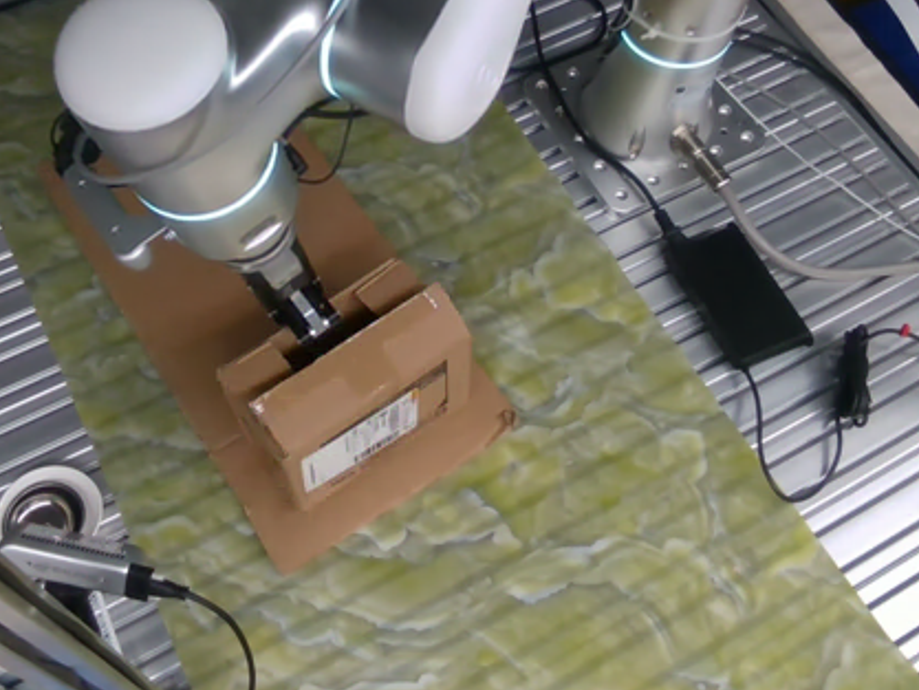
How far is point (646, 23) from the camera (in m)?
1.048
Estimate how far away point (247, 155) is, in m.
0.617
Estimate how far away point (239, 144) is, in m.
0.601
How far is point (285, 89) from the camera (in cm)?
59.4
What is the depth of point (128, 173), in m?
0.598
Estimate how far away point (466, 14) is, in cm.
55.1
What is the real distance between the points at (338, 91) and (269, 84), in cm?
4.6
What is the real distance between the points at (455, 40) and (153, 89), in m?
0.162
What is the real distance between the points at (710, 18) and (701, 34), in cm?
2.2
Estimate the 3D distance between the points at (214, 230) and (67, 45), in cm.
18.2
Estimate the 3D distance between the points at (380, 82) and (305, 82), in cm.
5.2
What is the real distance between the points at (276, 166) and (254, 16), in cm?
14.0
